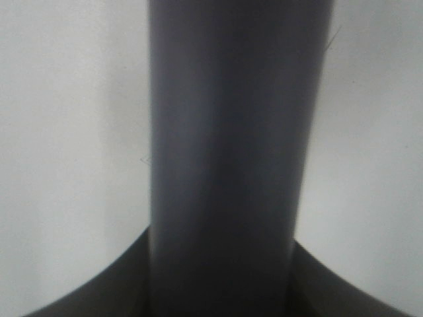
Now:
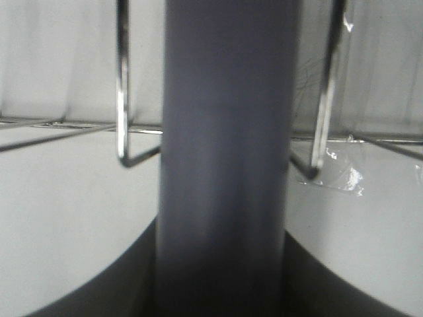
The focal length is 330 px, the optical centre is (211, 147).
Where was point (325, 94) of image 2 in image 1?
out of view
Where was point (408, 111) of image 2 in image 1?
out of view
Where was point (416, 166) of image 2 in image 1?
out of view
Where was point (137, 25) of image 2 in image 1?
out of view
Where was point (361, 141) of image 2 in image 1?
out of view
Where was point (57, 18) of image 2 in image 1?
out of view
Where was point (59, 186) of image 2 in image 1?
out of view
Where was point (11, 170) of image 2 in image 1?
out of view
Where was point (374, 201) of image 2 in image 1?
out of view
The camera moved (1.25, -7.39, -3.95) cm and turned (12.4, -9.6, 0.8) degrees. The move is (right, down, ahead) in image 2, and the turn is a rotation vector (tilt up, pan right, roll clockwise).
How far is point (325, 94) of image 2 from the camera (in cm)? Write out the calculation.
Same point in image 1: out of view, so can't triangulate
Estimated depth ≈ 15.4 cm
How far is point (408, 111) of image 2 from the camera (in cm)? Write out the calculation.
Same point in image 1: out of view, so can't triangulate
Estimated depth ≈ 15.2 cm
